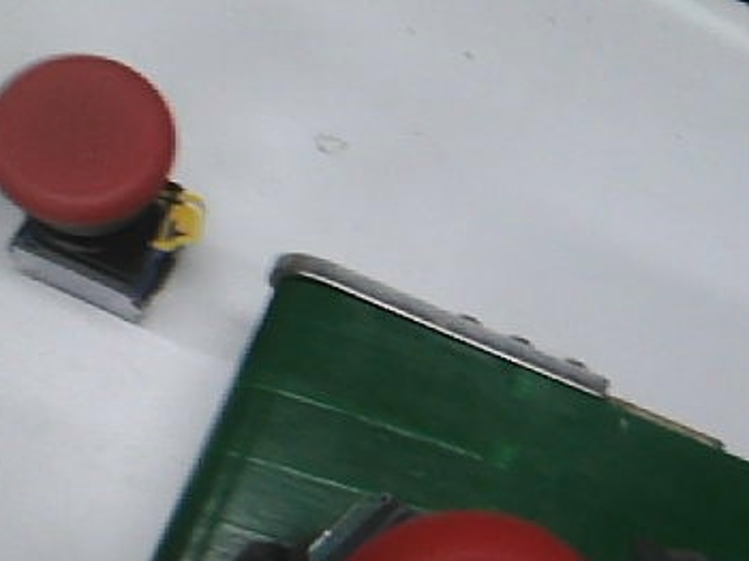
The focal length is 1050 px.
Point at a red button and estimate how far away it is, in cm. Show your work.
Position in the image: (78, 140)
Edge pixels: (79, 56), (79, 228)
Apparent size = 228 - 56 = 172 px
Real size ≈ 3.7 cm
Depth = focal length * real size / apparent size = 1050 * 3.7 / 172 = 22.6 cm
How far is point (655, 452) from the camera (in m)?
0.242
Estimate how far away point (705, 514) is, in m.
0.242
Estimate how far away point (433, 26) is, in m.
0.334
